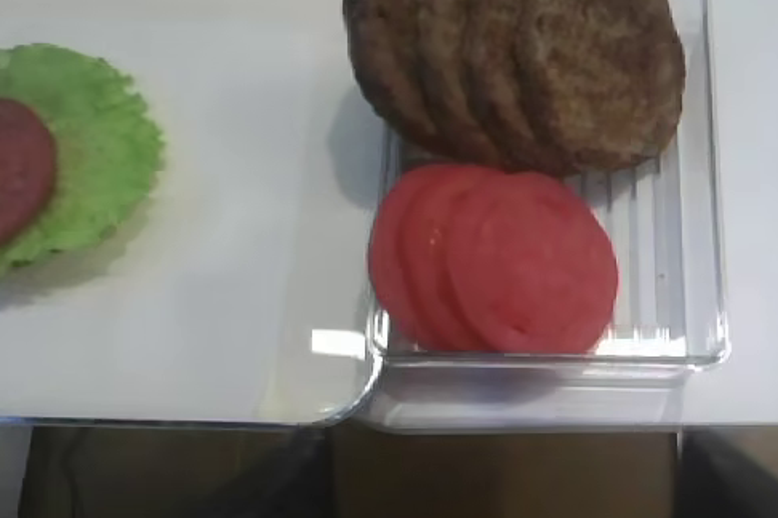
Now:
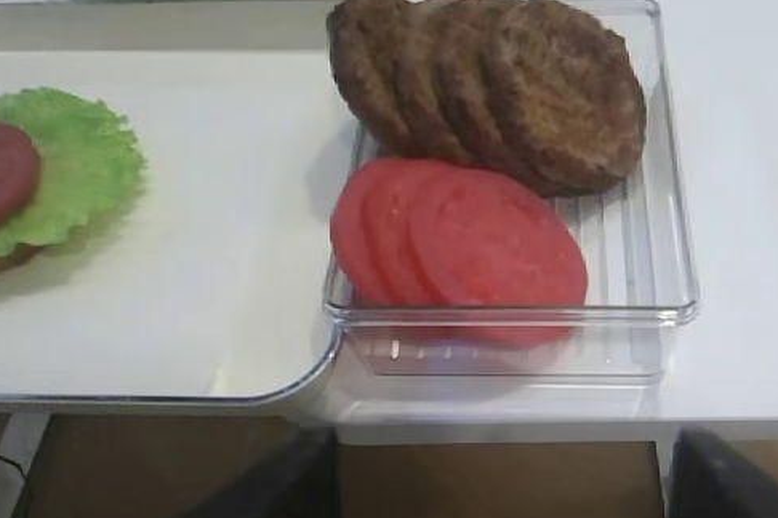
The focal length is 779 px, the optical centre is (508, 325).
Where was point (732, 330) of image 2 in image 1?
[757, 328]
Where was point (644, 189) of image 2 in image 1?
[678, 164]
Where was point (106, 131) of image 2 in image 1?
[114, 99]
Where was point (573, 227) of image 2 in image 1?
[604, 211]
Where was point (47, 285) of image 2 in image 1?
[86, 277]
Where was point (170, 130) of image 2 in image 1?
[178, 81]
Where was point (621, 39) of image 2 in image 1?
out of view
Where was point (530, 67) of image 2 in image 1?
[565, 56]
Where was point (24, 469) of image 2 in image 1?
hidden
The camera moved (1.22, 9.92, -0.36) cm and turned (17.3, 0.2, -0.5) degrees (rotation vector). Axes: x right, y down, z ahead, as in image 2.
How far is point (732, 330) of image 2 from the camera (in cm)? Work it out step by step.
In image 1: (757, 328)
Lens distortion: small
Without the rotation = (757, 328) rotated by (-17.3, -0.2, 0.5) degrees = (765, 573)
Disparity in y = 573 − 330 = 243 px
Pixels from centre = 573 − 325 = 248 px
Depth = (focal length × move down − pixels from centre × move ahead) / disparity = (779 × 9.92 − 248 × (-0.36)) / 243 = (7727.68 − (-89.28)) / 243 = 7816.96 / 243 = 32.2 cm
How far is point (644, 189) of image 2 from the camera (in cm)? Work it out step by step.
In image 1: (678, 164)
Lens distortion: small
Without the rotation = (678, 164) rotated by (-17.3, -0.2, 0.5) degrees = (673, 403)
Disparity in y = 403 − 189 = 214 px
Pixels from centre = 403 − 325 = 78 px
Depth = (focal length × move down − pixels from centre × move ahead) / disparity = (779 × 9.92 − 78 × (-0.36)) / 214 = (7727.68 − (-28.08)) / 214 = 7755.76 / 214 = 36.2 cm
